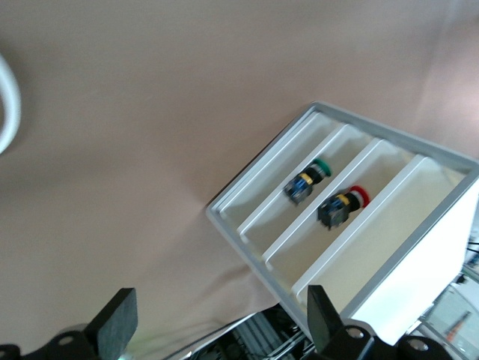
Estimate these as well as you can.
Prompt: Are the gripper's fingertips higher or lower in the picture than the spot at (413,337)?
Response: higher

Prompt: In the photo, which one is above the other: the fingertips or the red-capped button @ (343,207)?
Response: the red-capped button @ (343,207)

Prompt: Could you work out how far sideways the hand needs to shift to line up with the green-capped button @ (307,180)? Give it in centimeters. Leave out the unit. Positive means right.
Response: 11.0

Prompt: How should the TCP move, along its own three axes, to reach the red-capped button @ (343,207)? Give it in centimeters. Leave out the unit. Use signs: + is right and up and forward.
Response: (15.6, 0.6, 25.1)

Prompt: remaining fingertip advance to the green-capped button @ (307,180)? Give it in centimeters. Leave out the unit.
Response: 28.8

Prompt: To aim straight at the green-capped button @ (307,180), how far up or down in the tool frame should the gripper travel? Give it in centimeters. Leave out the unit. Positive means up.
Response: 4.2

